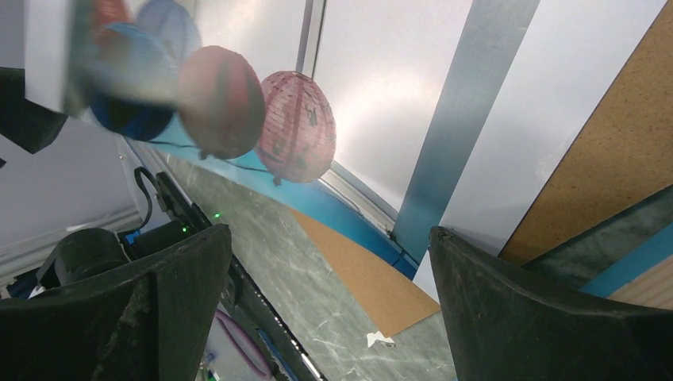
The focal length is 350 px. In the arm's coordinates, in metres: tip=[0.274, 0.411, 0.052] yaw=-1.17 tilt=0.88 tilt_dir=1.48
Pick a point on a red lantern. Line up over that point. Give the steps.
Red lantern: at (295, 148)
Going straight down, the gripper lands at: (383, 203)
Offset right in the picture ≈ -0.047 m
Offset up in the picture ≈ 0.020 m
Picture right, in the arm's axes = (cos(yaw), sin(yaw)) = (cos(-1.17), sin(-1.17)) = (0.390, -0.921)
Picture up, in the arm's axes = (-sin(yaw), cos(yaw)) = (0.921, 0.390)
Move = offset right × picture right + offset up × picture up = -0.047 × (0.390, -0.921) + 0.020 × (0.921, 0.390) = (0.000, 0.051) m
New position = tip + move = (0.274, 0.411) + (0.000, 0.051) = (0.274, 0.462) m
Distance to move = √(0.000² + 0.051²) = 0.051 m
Lined up to begin with (within 0.02 m)? 0.051 ≥ 0.02, so no
